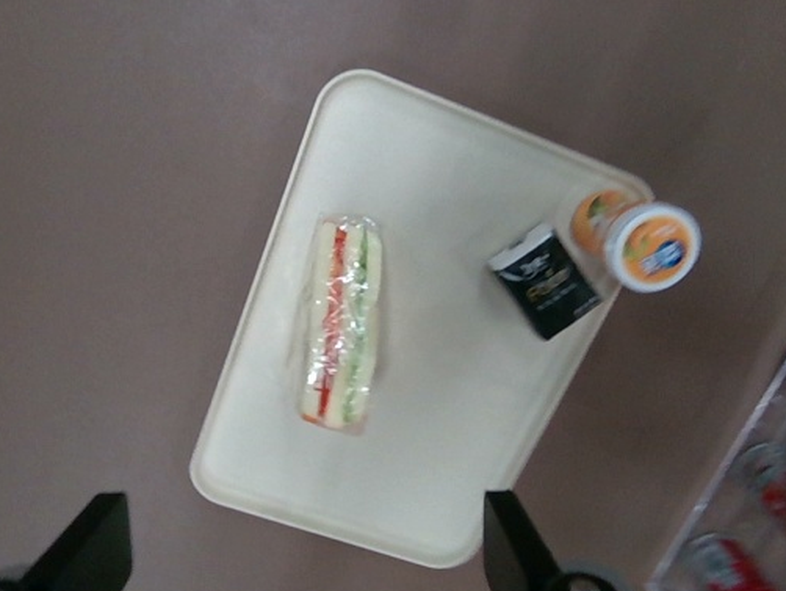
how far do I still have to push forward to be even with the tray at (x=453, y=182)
30.3 centimetres.

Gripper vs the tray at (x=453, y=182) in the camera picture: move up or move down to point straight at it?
Up.

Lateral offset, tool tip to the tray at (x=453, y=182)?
Right: 8.4 centimetres.

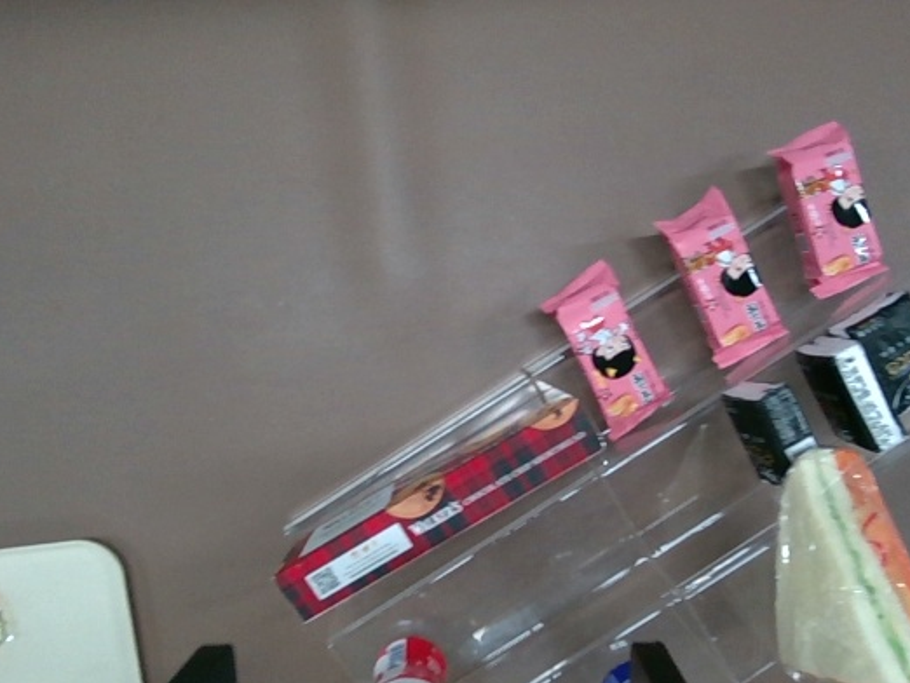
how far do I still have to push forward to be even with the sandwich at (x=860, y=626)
18.5 centimetres.

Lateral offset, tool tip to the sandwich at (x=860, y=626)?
Right: 20.6 centimetres.

